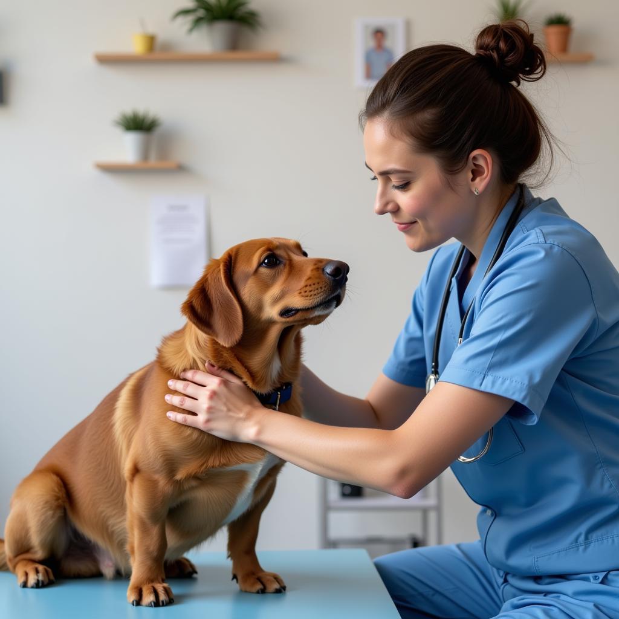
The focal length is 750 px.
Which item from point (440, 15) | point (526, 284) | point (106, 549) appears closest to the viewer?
point (526, 284)

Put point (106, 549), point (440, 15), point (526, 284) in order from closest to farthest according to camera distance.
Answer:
point (526, 284) → point (106, 549) → point (440, 15)

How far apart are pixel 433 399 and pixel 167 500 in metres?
0.47

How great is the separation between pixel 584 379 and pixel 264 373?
55cm

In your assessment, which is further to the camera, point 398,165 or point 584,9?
point 584,9

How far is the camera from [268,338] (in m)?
1.38

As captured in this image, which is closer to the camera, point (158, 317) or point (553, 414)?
point (553, 414)

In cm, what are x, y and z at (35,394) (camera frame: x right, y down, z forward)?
(-115, 36, 315)

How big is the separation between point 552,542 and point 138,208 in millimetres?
2328

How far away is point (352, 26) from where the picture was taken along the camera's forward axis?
309cm

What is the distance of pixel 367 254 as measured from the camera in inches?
124

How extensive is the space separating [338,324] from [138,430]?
191 centimetres

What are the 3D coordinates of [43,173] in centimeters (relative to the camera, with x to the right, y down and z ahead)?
(-110, -56, 311)

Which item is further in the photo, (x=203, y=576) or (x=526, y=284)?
(x=203, y=576)

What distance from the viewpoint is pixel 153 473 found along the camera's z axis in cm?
125

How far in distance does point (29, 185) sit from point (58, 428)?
102 cm

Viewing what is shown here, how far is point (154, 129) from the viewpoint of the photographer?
308 cm

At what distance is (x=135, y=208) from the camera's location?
3.12 metres

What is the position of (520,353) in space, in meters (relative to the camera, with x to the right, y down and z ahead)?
(0.31, 0.07, 1.12)

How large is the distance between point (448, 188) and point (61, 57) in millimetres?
2345

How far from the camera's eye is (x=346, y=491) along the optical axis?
116 inches

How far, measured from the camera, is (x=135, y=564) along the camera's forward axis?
1260mm

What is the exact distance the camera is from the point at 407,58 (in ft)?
4.27
